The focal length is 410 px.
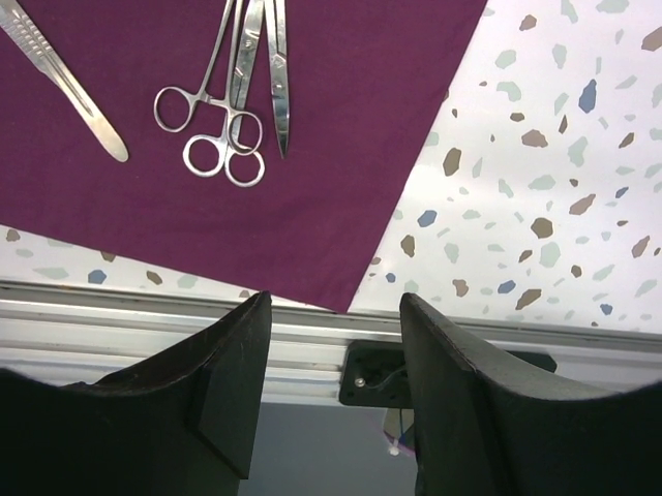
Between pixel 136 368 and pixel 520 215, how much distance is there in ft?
1.00

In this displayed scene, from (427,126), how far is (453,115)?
0.063ft

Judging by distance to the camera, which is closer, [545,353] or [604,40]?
[604,40]

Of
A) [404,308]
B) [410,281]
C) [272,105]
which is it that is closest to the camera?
[404,308]

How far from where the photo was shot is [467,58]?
0.26 meters

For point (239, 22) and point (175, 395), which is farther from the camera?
point (239, 22)

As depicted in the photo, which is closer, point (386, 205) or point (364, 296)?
point (386, 205)

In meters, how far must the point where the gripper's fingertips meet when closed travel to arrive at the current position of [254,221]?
0.17

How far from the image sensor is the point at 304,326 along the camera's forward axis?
1.135 feet

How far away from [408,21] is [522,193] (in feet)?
0.50

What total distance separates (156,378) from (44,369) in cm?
35.5

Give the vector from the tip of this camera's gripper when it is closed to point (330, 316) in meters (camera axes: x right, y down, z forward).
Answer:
(-0.006, 0.035, 0.196)

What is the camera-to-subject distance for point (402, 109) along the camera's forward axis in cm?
27.3

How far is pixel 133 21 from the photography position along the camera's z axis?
237 mm

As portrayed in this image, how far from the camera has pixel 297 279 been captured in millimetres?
324

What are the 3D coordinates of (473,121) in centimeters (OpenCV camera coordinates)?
(9.3, -9.3, 28.2)

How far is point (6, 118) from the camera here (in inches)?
10.01

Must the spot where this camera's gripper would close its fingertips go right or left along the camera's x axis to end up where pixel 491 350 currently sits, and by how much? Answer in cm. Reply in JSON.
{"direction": "right", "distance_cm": 3.6}

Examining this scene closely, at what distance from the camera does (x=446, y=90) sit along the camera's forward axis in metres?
0.27

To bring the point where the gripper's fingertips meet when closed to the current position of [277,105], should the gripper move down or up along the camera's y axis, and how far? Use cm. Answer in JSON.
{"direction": "up", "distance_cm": 11.4}

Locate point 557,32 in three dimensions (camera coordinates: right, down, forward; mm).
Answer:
(141, -144, 261)

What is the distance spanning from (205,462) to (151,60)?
24.9 centimetres

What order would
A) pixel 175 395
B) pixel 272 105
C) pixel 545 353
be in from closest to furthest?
pixel 175 395 → pixel 272 105 → pixel 545 353

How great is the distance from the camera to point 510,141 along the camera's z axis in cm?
29.0

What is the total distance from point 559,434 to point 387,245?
27.2 centimetres

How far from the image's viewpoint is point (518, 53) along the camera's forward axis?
0.867ft

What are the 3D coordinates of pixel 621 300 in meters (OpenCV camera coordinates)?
(0.255, 0.041, 0.364)
